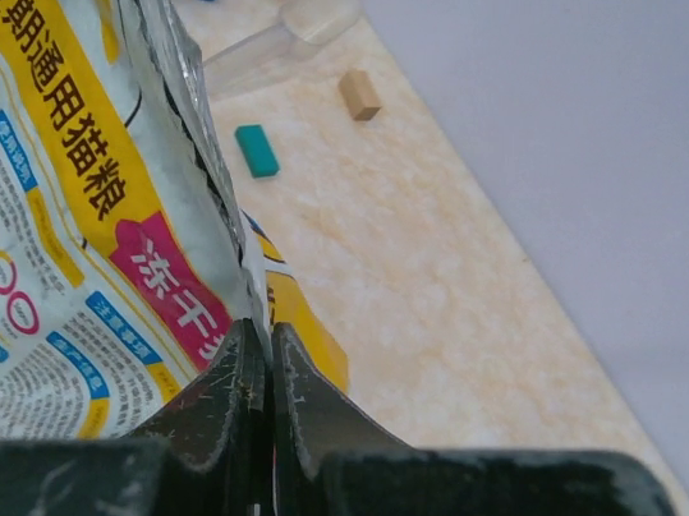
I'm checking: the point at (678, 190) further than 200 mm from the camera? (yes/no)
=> Yes
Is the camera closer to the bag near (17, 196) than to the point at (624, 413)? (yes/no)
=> Yes
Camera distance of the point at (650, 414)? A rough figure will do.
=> The camera is 65 cm from the point at (650, 414).
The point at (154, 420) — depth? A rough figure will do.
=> Around 8 cm.
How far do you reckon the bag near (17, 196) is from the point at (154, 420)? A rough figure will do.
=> Best guess: 15 cm.
